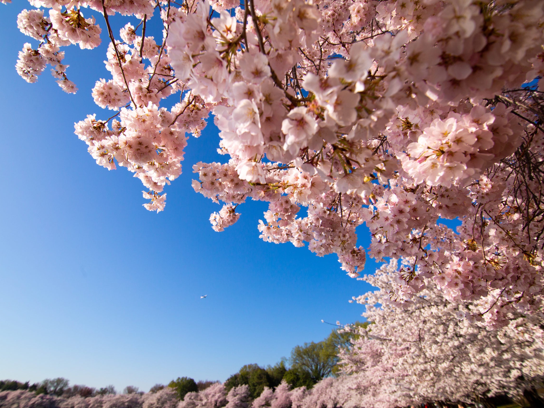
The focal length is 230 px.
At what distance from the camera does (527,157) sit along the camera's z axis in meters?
2.44

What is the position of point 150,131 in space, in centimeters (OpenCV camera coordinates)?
(-134, -80, 243)

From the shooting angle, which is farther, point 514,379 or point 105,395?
point 105,395

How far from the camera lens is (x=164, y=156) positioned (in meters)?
2.83

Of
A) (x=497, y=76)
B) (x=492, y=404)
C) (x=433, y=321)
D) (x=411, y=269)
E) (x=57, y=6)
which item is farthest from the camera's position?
(x=492, y=404)

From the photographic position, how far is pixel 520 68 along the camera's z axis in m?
0.99

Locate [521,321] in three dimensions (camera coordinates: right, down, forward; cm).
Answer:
(780, 369, 748)

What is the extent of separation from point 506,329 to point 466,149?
35.8 feet

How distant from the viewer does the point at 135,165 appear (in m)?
2.82

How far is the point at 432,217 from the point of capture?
3061 mm

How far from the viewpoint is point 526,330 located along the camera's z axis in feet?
25.0

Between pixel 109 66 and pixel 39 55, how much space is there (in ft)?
4.81

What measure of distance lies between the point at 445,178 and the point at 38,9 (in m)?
5.39

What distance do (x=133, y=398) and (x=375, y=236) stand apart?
2842 cm

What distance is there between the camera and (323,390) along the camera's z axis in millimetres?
19995

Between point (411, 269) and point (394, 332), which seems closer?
point (411, 269)

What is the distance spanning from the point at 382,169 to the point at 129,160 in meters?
2.50

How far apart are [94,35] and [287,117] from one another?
3.34m

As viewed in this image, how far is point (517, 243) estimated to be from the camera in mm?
3187

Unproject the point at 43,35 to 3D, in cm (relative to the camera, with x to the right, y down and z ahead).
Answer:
(-331, -244, 312)

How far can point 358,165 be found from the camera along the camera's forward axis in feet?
4.16

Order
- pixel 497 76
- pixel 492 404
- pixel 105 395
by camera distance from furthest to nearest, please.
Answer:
1. pixel 105 395
2. pixel 492 404
3. pixel 497 76
